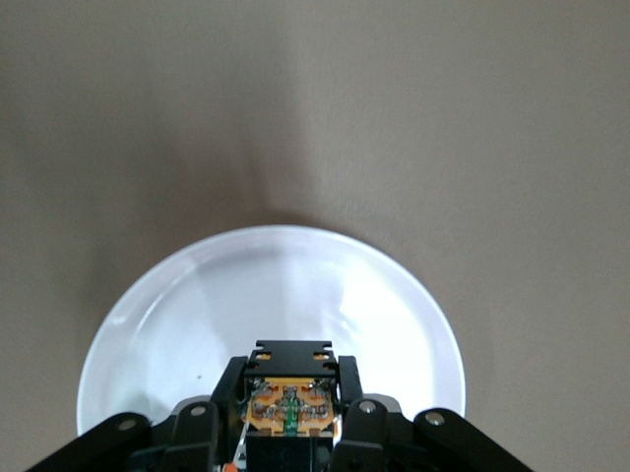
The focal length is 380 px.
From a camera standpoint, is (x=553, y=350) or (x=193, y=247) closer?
(x=193, y=247)

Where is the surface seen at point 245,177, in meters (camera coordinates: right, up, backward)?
(-0.035, 0.029, -0.183)

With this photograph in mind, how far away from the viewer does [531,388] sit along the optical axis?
8.45 inches

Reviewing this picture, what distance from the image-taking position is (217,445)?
0.098 metres

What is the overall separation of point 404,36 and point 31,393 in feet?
0.829

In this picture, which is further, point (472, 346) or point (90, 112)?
point (472, 346)

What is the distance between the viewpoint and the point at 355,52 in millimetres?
181

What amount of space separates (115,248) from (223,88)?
92 mm

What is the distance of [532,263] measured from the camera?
204 mm

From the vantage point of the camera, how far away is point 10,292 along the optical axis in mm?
179

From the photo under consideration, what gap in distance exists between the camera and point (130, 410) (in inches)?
7.31

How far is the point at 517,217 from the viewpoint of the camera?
0.200m

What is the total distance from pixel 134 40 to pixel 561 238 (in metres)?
0.235

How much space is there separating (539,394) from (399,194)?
14.3 centimetres

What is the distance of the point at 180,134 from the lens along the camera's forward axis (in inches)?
7.00

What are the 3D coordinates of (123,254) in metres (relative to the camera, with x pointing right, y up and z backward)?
(-0.093, -0.008, -0.182)

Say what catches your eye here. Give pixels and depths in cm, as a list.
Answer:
- tiny black orange-centred switch (291,406): 13.0 cm

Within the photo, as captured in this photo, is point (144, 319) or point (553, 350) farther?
point (553, 350)
